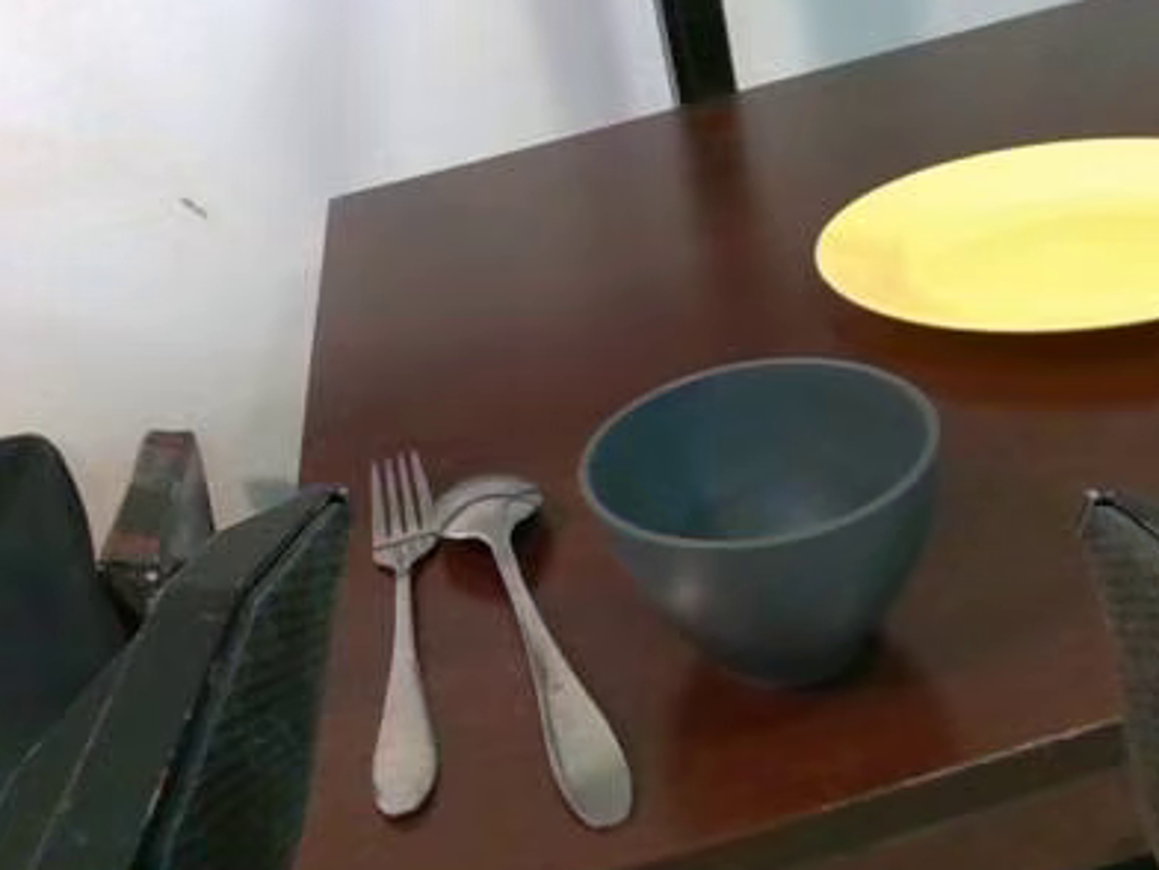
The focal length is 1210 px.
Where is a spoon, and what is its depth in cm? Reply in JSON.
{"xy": [536, 649], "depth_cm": 34.2}
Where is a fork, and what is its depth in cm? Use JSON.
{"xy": [403, 637], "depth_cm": 36.7}
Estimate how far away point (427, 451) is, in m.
0.47
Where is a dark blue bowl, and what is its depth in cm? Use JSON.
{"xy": [761, 513], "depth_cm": 34.3}
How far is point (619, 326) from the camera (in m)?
0.54
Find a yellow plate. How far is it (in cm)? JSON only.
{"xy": [1077, 232], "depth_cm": 51.3}
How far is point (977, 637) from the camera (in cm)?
31.3
